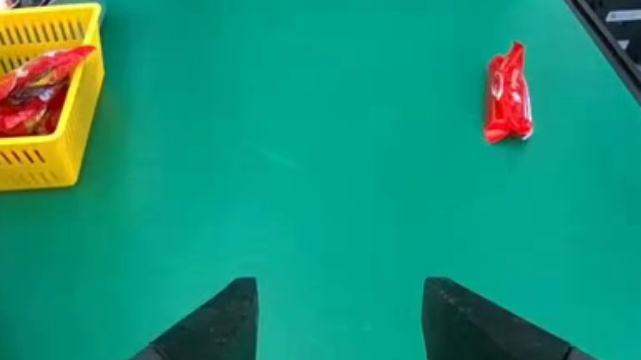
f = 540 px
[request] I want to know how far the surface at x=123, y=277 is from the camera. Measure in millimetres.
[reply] 305 mm
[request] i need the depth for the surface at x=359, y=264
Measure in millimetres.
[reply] 316 mm
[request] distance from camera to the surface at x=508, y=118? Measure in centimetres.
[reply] 38.1 cm
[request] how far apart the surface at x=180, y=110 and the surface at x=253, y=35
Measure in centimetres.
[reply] 11.0 cm
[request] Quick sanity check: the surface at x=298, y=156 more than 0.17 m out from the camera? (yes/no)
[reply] Yes
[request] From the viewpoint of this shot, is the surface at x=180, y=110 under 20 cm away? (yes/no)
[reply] No
